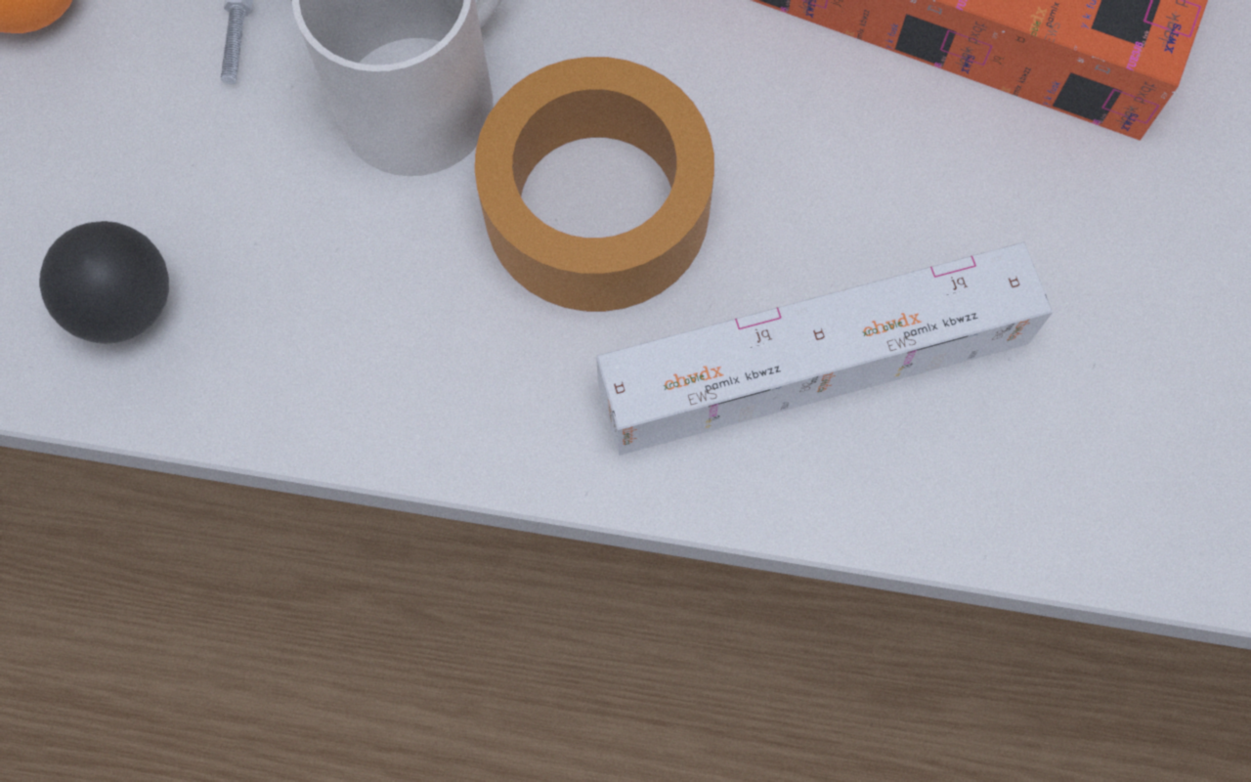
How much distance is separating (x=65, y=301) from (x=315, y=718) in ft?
2.534

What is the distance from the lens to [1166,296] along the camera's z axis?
2.280ft

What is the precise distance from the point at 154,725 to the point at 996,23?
3.331ft

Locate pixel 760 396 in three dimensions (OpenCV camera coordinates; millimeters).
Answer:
(60, 2, 643)

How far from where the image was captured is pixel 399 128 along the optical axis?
0.670m

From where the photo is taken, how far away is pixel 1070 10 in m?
0.681

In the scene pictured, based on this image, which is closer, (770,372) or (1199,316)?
(770,372)

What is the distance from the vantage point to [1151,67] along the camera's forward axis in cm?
67.1

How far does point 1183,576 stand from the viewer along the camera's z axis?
653 millimetres

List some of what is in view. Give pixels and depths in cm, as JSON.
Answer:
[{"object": "bolt", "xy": [234, 37], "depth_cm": 73.1}]

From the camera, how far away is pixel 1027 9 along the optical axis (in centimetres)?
68.1

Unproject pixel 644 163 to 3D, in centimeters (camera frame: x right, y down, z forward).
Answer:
(0.9, -11.3, 71.8)

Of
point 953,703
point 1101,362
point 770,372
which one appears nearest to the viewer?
point 770,372

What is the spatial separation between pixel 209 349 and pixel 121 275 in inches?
2.37

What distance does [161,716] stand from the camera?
4.384 ft

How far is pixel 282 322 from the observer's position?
693 millimetres

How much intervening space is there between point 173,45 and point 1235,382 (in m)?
0.551
